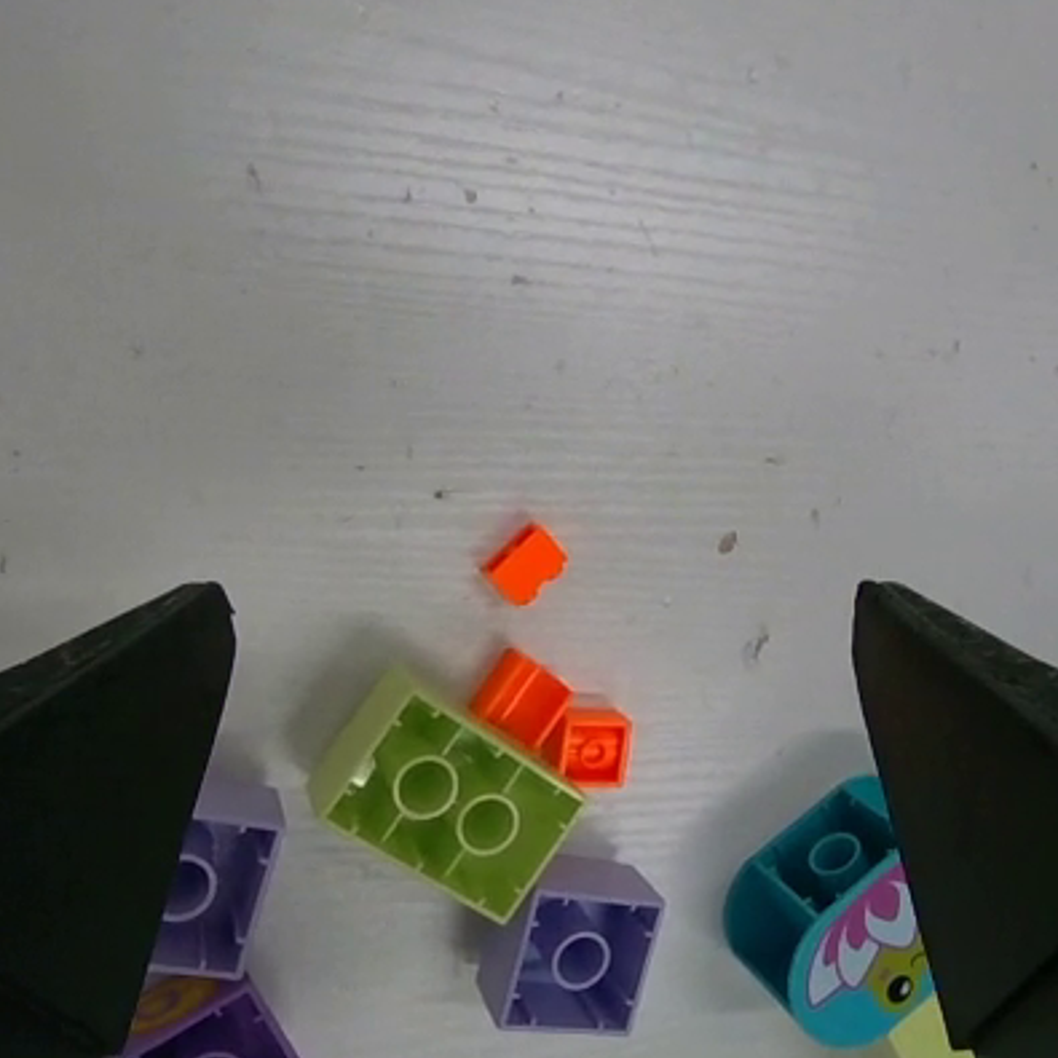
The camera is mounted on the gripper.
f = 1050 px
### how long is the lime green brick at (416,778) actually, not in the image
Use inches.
2.0

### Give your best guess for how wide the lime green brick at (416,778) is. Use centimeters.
3.1

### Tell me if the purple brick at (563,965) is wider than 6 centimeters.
no

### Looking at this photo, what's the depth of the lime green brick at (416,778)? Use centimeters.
21.2

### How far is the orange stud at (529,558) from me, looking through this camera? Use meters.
0.226

